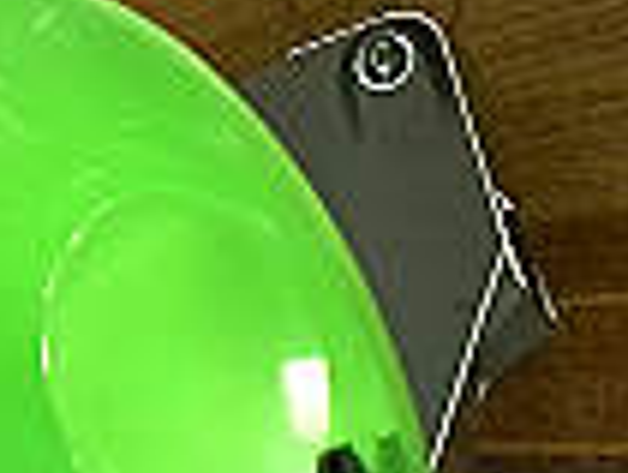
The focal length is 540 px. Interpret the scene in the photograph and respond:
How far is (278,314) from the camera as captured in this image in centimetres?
15.2

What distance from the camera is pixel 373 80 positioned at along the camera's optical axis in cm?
49.1

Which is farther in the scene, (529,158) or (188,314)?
(529,158)

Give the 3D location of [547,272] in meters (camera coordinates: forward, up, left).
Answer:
(0.697, -0.045, -0.293)

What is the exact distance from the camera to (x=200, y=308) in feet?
0.528

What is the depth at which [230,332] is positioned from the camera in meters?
0.158

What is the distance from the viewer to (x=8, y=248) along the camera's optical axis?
0.169 meters

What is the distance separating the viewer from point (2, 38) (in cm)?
13.4

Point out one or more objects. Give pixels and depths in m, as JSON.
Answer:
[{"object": "bright green bowl", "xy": [56, 284], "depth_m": 0.175}]

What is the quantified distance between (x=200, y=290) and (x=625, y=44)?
65.8cm

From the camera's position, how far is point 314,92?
520 millimetres

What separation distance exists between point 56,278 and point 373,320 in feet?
0.362

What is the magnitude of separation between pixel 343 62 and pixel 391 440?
0.441m

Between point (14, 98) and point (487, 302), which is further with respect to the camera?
point (487, 302)

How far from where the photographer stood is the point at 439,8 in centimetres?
72.3

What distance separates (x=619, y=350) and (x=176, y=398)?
0.665 meters

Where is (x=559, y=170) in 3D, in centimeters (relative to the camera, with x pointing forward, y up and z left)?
(70.8, 8.4, -31.2)

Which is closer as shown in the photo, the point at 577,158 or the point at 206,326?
the point at 206,326
